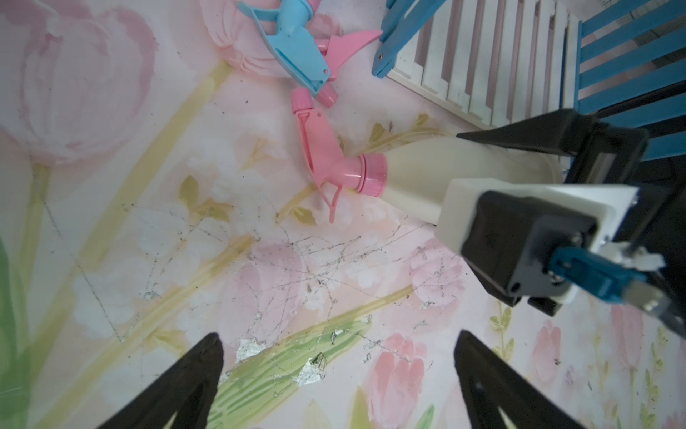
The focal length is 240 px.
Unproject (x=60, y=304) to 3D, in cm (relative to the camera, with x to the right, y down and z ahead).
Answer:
(-15.8, 5.1, 13.6)

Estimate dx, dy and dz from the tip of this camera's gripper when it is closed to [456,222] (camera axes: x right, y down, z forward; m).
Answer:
(0.051, -0.045, 0.009)

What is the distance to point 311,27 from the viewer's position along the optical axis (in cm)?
20.6

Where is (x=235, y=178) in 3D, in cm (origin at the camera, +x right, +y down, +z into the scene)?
(-7.5, -2.1, 17.5)

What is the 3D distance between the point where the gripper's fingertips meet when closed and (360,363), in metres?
0.128

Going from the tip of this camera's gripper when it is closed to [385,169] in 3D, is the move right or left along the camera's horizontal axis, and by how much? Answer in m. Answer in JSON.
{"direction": "right", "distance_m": 0.034}

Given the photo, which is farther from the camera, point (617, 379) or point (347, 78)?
point (617, 379)

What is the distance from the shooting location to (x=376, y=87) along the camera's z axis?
0.226 m

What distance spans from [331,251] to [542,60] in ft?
1.141

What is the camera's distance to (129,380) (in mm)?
145

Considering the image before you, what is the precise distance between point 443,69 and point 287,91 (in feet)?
0.524

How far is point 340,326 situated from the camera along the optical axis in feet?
0.645

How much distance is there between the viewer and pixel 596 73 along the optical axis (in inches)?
12.16

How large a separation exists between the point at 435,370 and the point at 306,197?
0.196m

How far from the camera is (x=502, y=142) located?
165 mm

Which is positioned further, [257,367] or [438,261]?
[438,261]

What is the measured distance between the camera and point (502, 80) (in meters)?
0.267

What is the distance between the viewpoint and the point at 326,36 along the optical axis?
0.691 ft

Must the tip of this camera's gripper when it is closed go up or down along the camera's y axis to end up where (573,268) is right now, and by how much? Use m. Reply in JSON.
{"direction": "up", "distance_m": 0.030}

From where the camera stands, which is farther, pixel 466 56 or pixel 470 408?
pixel 466 56

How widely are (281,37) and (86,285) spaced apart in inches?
7.73

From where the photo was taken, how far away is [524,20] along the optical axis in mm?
292

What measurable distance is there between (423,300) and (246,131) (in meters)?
0.208

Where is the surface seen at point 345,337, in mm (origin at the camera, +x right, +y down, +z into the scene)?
(6, 99, 198)

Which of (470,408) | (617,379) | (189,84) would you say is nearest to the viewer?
(470,408)

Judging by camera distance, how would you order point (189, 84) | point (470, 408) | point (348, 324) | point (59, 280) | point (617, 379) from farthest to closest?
point (617, 379) → point (348, 324) → point (189, 84) → point (59, 280) → point (470, 408)

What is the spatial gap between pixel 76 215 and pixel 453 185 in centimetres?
20.9
